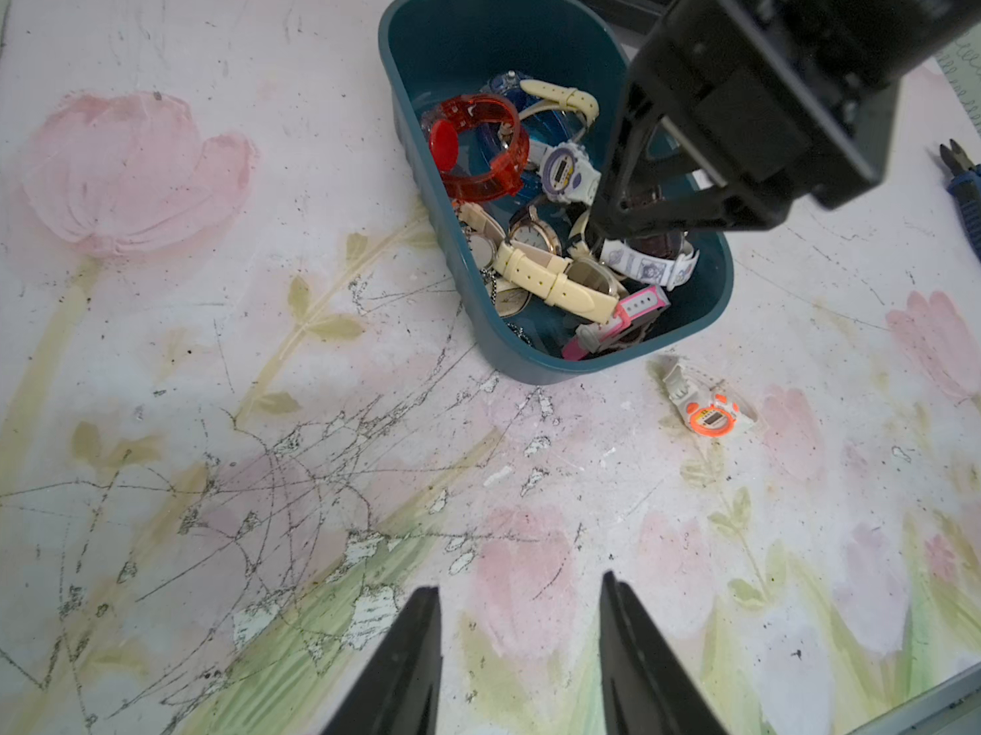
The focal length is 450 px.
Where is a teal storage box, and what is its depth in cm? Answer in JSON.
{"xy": [458, 35], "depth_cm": 29.5}
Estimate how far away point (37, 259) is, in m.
0.226
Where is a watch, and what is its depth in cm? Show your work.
Location: (528, 266)
Endpoints: (497, 251), (614, 309)
Size in the image = √((614 − 497)² + (309 − 251)²) = 131 px
Actual size ≈ 7.3 cm
Depth = focal length × actual size / size in the image = 450 × 7.3 / 131 = 25.1 cm
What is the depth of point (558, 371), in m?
0.214
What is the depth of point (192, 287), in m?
0.242
